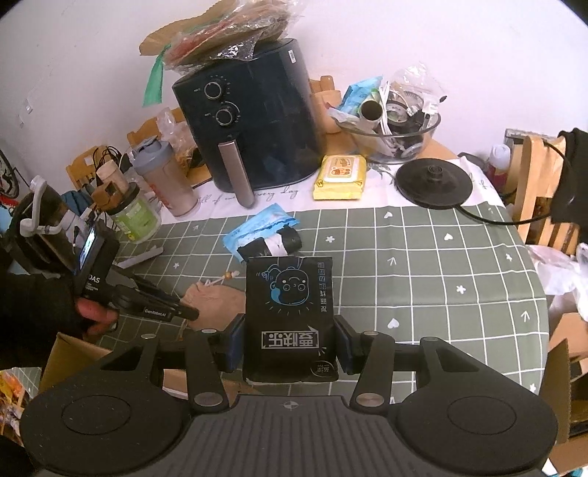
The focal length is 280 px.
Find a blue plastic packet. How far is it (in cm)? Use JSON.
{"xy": [264, 224], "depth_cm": 48.0}
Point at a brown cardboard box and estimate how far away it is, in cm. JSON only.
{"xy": [70, 355], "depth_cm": 23.7}
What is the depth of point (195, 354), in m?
0.078
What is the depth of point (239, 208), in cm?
56.0
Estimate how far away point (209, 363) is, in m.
0.074
